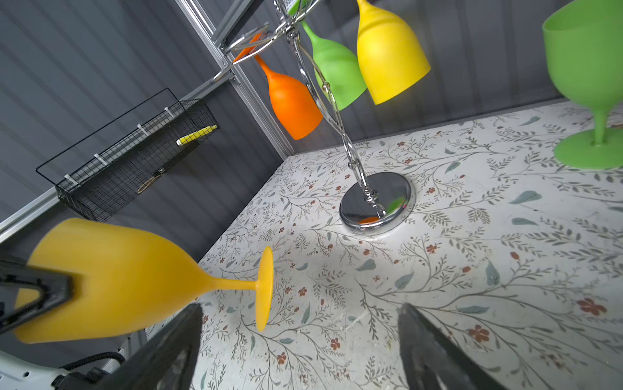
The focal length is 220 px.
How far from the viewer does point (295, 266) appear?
440 mm

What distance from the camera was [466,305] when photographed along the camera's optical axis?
0.800 ft

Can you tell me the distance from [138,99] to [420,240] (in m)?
0.784

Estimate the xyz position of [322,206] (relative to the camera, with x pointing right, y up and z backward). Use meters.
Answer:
(0.055, -0.038, -0.534)

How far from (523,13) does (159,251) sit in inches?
23.32

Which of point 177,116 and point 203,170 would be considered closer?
point 177,116

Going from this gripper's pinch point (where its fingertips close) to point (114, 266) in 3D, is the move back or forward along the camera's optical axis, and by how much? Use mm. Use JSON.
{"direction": "forward", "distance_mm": 66}

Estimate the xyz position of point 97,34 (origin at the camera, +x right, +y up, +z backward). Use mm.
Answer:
(-534, 385, -576)

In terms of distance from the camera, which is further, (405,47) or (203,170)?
(203,170)

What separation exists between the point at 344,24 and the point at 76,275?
0.606 m

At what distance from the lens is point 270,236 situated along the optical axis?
22.61 inches

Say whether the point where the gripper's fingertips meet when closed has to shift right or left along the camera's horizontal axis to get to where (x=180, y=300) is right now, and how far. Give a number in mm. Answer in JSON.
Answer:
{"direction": "left", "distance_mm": 98}

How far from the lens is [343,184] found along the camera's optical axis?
1.806ft

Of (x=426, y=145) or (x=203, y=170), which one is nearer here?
(x=426, y=145)

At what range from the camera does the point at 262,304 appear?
0.641 feet

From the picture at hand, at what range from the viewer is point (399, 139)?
0.547 metres

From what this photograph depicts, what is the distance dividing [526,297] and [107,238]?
0.389 metres

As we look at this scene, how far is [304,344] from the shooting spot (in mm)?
317

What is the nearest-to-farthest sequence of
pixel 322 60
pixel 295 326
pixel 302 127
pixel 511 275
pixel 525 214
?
1. pixel 511 275
2. pixel 525 214
3. pixel 295 326
4. pixel 322 60
5. pixel 302 127

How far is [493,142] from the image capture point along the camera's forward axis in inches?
14.97

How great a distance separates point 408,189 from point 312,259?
215mm

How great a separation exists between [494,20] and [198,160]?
793 mm

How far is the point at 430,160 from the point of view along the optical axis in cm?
43.5

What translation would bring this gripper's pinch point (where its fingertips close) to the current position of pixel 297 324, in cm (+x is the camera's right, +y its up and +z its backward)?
(-0.3, -14.9, -25.2)

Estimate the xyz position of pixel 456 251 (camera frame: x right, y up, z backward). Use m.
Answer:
(0.208, -0.076, -0.290)

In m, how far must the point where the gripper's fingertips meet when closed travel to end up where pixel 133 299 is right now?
0.141

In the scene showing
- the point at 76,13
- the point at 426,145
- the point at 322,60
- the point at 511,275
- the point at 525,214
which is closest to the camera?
the point at 511,275
